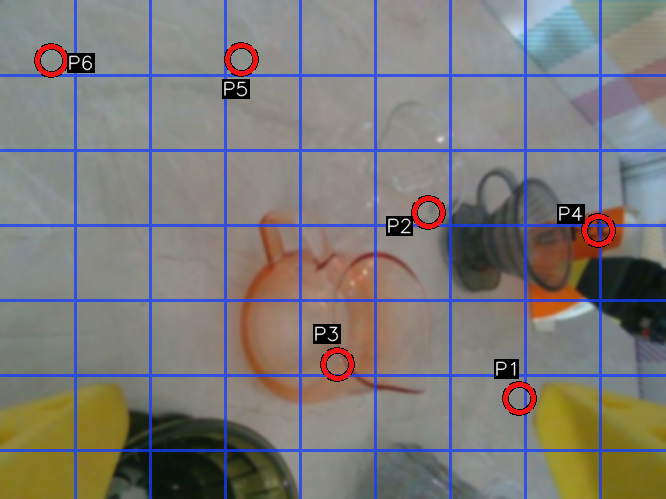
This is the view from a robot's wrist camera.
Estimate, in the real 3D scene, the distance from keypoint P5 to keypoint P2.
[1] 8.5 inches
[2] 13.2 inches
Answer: 1
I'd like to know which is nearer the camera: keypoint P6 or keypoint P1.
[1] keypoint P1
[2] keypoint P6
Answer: 2
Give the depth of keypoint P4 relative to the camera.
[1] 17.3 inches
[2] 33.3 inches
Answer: 1
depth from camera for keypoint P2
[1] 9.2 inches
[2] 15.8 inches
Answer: 2
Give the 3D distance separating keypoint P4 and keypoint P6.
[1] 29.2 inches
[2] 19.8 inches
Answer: 2
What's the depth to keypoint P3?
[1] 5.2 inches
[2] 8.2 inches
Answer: 2
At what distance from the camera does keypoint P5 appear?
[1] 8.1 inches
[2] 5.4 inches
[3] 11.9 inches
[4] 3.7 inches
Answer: 3
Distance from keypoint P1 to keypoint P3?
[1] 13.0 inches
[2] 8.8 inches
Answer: 1
